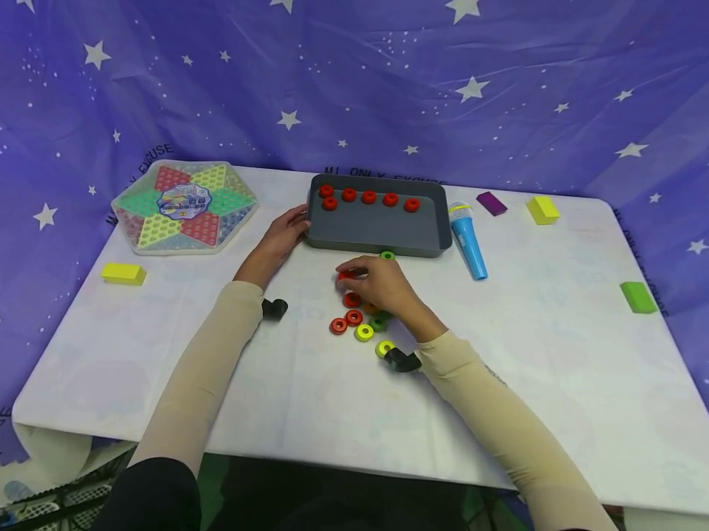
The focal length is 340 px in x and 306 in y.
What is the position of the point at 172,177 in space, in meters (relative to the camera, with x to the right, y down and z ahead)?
(-0.383, -0.208, 0.670)

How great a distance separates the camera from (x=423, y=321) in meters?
0.46

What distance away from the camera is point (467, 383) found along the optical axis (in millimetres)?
430

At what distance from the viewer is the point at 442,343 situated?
0.45 m

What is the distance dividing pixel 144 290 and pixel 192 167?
32.9cm

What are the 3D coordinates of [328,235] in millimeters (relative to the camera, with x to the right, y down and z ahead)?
(-51, -64, 645)

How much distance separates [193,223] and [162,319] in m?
0.21

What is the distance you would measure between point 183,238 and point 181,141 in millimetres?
281

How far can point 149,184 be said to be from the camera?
656 millimetres

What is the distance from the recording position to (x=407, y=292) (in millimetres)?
486

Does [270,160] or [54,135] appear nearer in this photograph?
[54,135]

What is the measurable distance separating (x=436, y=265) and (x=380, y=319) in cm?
17.1

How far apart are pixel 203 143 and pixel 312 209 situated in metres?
0.31

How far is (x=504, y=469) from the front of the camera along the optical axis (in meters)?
0.42

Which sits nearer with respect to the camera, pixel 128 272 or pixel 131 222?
pixel 128 272

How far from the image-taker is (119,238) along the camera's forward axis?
58.0cm

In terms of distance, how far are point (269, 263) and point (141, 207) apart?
0.34m

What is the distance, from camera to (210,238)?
23.81 inches

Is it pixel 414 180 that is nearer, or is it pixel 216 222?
pixel 216 222

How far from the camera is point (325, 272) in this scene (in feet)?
1.98

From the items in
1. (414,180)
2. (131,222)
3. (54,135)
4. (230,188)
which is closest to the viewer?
(54,135)

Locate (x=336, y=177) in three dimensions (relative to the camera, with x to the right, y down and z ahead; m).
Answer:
(-0.042, -0.221, 0.769)

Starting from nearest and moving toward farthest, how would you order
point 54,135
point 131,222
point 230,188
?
point 54,135, point 131,222, point 230,188
